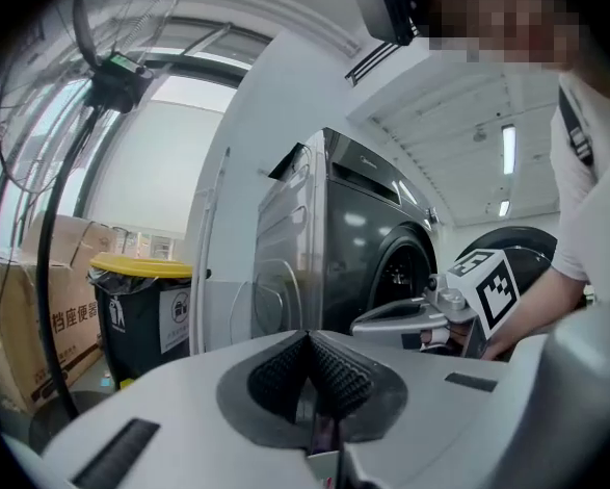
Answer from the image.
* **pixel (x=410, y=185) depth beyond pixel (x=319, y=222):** 14.7 centimeters
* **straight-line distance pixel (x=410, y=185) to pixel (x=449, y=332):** 40.5 centimeters
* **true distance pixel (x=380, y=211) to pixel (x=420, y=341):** 22.8 centimeters
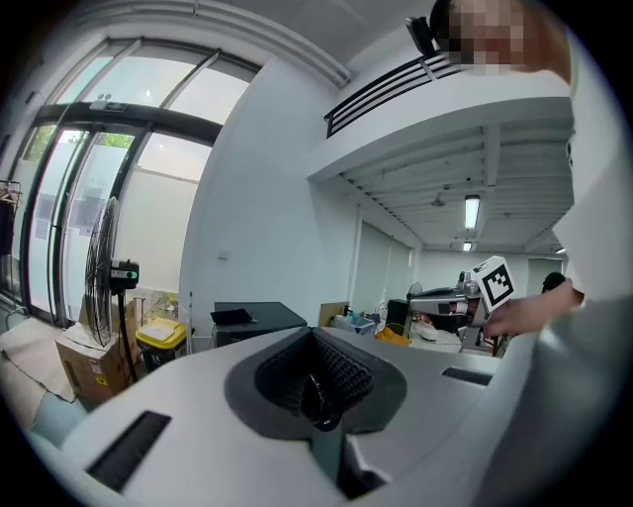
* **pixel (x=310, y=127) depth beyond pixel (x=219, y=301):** 48.0 centimeters
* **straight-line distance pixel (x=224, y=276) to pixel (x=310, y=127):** 214.8 centimeters
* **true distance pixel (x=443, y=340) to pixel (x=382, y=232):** 337.6 centimeters
